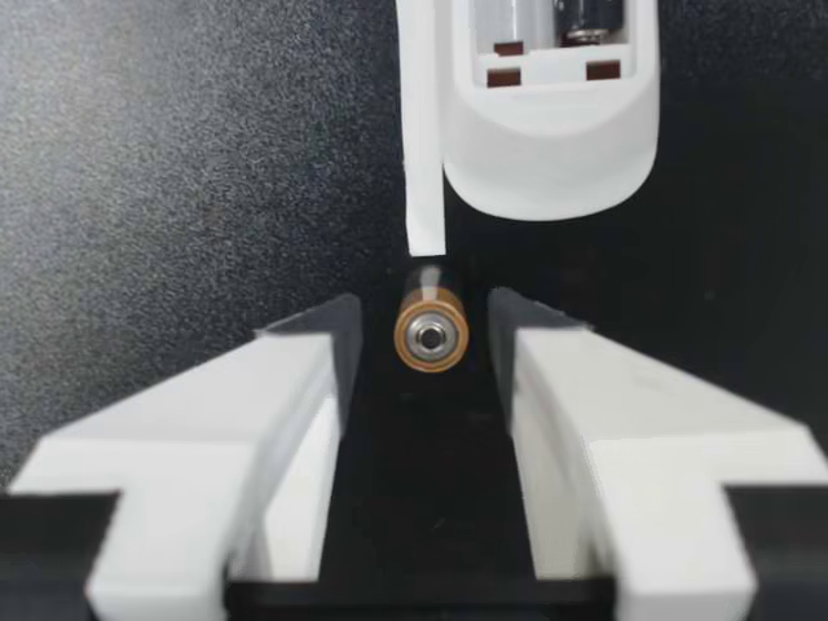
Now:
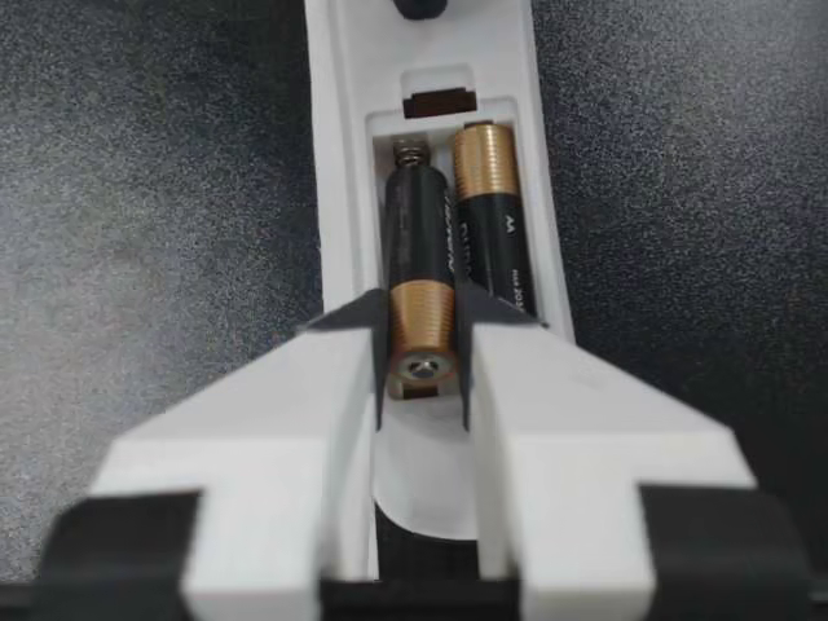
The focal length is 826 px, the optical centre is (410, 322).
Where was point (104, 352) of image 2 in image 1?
[168, 21]
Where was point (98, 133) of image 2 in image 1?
out of view
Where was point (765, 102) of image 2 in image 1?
out of view
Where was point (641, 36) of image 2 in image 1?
out of view
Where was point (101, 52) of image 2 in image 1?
out of view
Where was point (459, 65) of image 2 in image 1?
out of view
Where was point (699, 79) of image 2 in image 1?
out of view
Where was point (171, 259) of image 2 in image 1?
out of view
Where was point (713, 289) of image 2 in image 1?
out of view
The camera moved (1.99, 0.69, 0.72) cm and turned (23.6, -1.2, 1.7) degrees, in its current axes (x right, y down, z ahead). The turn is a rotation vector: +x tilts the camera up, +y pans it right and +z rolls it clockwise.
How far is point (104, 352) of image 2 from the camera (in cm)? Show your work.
Same point in image 1: (168, 21)
Lens distortion: small
Corrected for the turn = (168, 21) rotated by (-23.6, 1.2, -1.7) degrees = (197, 381)
Disparity in x = 197 - 104 = 93 px
Pixels from centre = 197 - 410 = -213 px
Depth = (focal length × move right - pixels from centre × move ahead) / disparity = (826 × 1.99 - (-213) × 0.72) / 93 = (1643.74 - (-153.36)) / 93 = 1797.1 / 93 = 19.3 cm
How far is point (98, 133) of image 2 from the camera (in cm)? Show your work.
Same point in image 1: out of view, so can't triangulate
Estimated depth ≈ 20.6 cm
